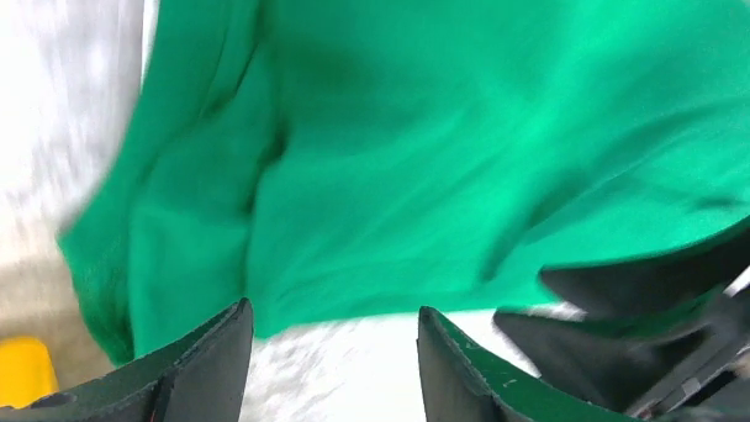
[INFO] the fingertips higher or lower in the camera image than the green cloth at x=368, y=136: lower
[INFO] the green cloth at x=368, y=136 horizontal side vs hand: right
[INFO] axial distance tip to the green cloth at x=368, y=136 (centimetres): 9
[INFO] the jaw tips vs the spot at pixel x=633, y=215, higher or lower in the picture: lower
